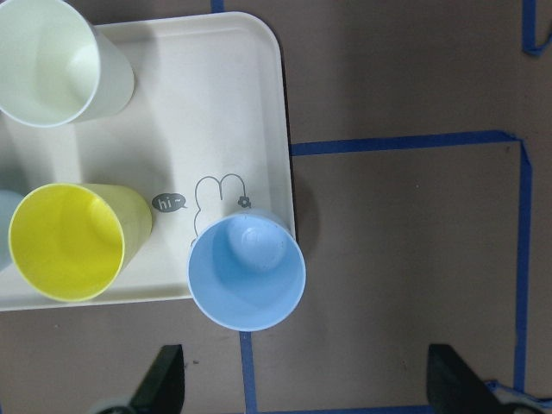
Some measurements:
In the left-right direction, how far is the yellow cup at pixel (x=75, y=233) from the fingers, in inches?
left by 7 in
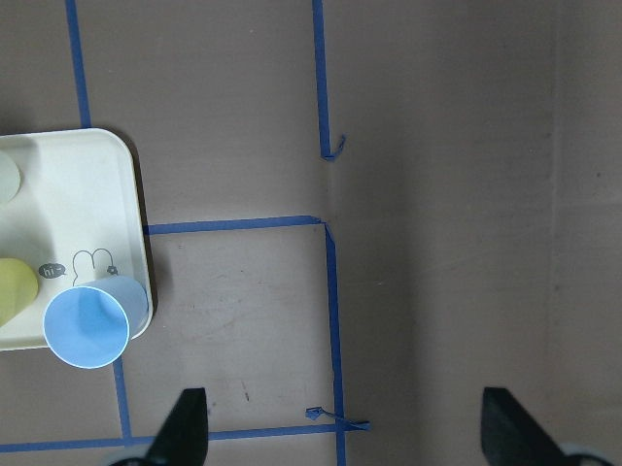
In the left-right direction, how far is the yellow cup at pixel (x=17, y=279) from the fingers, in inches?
left by 12 in
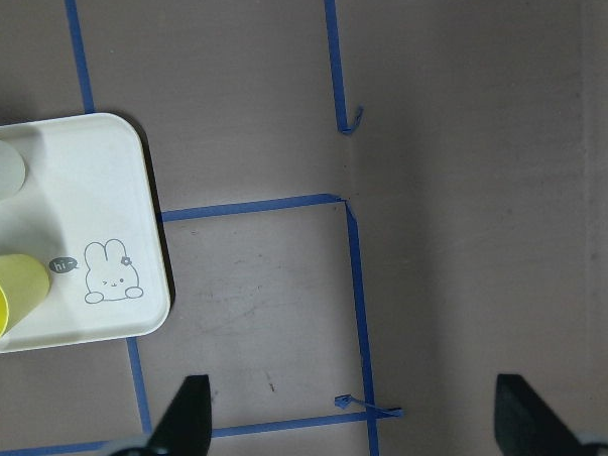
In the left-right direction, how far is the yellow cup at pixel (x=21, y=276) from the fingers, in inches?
left by 11 in
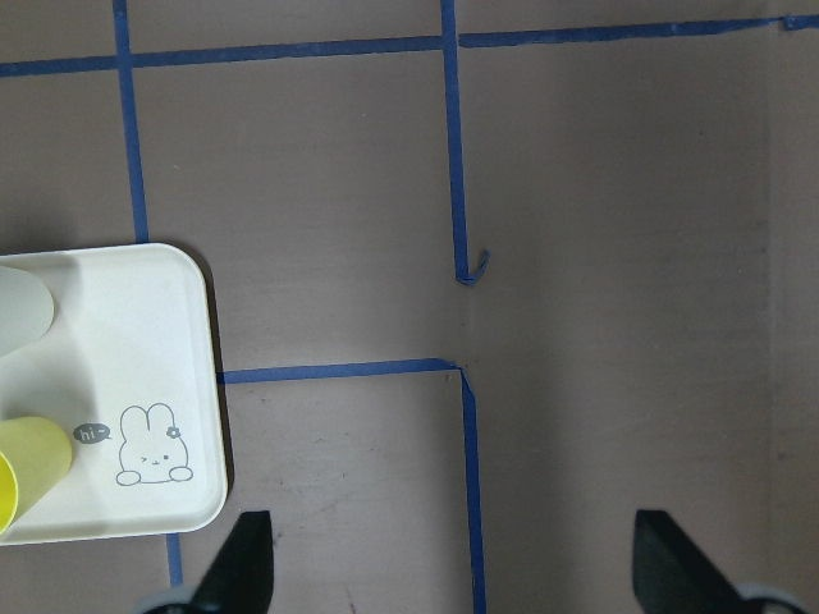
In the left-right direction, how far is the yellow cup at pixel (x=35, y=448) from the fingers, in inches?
left by 11 in
